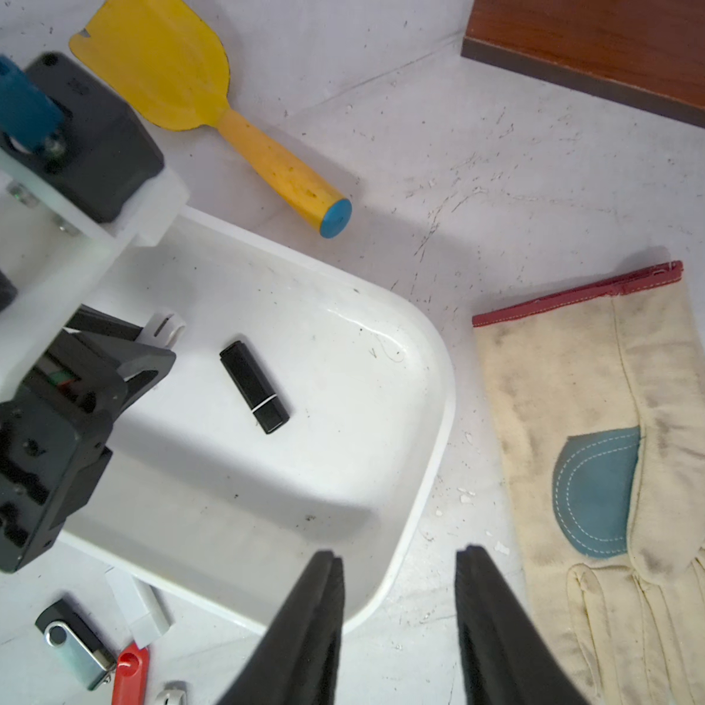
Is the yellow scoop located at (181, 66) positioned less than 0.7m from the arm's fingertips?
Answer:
yes
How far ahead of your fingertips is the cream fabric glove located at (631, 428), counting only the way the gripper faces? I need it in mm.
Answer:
The cream fabric glove located at (631, 428): 130mm.
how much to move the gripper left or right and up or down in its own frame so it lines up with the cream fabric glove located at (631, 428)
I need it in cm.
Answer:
To center the cream fabric glove located at (631, 428) on the tool axis, the gripper moves 13.9cm right and 5.9cm down.
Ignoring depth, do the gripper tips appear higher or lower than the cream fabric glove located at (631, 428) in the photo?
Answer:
In the photo, the gripper tips appear lower than the cream fabric glove located at (631, 428).
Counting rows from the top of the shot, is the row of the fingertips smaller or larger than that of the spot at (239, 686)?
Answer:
The row number is smaller for the fingertips.
